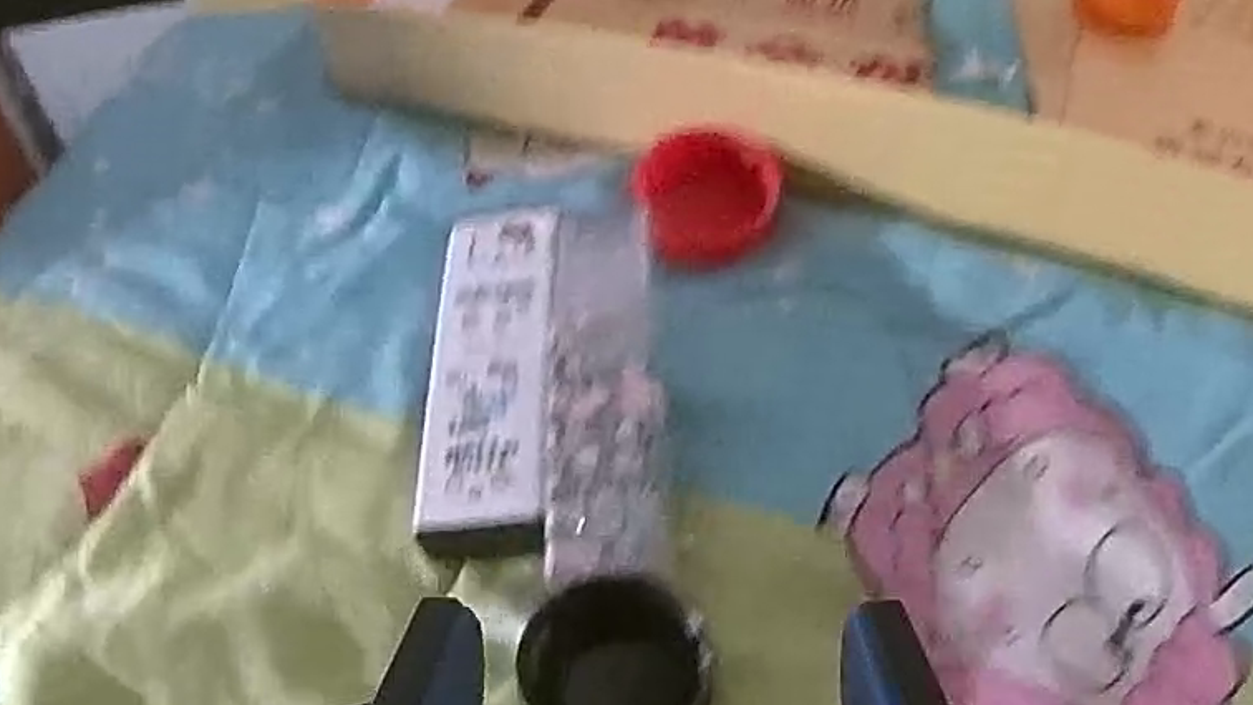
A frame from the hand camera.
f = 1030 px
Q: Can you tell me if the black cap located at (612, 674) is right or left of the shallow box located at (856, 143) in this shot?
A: left
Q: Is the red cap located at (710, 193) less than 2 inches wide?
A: yep
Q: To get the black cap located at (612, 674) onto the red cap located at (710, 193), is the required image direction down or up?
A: up
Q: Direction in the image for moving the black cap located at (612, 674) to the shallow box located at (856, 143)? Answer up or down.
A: up
